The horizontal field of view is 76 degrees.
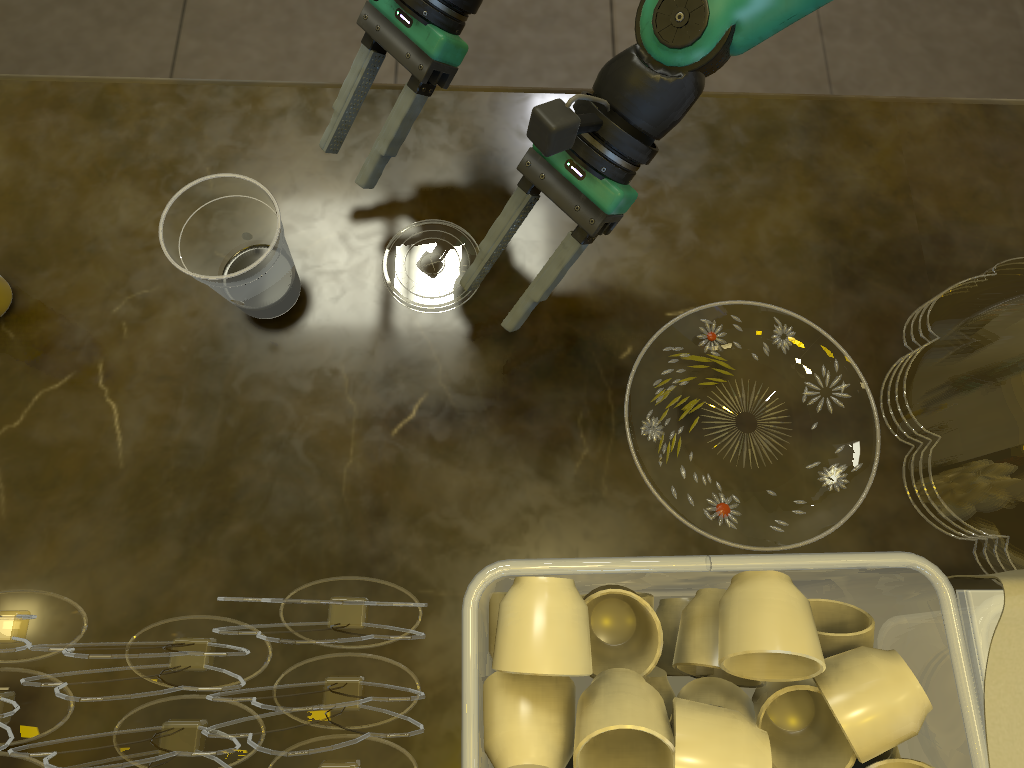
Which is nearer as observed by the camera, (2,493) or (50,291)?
(2,493)

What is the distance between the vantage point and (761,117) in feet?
2.30

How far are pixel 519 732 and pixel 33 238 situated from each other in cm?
62.7

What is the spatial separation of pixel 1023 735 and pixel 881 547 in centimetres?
19.7

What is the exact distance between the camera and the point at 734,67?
183.9 centimetres

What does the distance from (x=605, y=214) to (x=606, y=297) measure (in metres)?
0.16

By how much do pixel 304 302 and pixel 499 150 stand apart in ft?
0.83

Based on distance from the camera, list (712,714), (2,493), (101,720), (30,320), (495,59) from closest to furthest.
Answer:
(712,714) → (101,720) → (2,493) → (30,320) → (495,59)

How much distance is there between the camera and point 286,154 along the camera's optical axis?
0.67 m

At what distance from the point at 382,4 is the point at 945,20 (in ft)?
6.83

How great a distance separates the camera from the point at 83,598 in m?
0.54

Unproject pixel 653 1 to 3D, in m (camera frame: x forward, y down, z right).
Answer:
(0.419, -0.243, 0.090)

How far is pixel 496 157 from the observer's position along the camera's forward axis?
67.7 cm

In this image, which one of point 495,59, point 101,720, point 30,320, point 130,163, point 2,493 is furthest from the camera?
point 495,59

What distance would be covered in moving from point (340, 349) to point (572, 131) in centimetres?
30.4

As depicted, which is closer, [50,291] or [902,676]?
[902,676]

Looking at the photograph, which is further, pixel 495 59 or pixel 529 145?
pixel 495 59

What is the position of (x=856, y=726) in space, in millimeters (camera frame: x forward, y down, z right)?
(403, 209, 210)

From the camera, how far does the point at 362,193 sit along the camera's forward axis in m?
0.66

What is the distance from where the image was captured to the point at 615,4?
1.89 metres

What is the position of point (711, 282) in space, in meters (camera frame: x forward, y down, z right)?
(0.643, -0.099, 0.194)

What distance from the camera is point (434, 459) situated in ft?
1.91

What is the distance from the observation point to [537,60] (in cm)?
182.5
